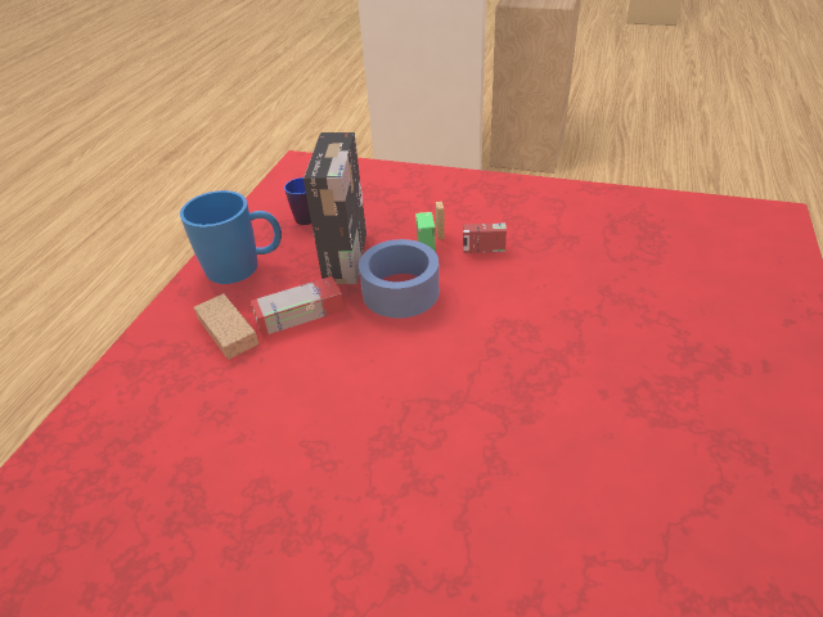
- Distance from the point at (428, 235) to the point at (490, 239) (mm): 85 mm
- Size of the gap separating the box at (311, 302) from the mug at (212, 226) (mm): 80 mm
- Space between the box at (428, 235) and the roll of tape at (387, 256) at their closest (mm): 24 mm
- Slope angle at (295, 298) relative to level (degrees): 1°
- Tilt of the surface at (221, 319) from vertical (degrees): 90°
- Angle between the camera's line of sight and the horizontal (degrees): 42°
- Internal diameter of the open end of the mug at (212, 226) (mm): 76 mm
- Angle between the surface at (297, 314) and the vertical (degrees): 1°
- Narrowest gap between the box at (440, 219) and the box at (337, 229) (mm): 102 mm
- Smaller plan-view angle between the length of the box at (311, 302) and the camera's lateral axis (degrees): 24°
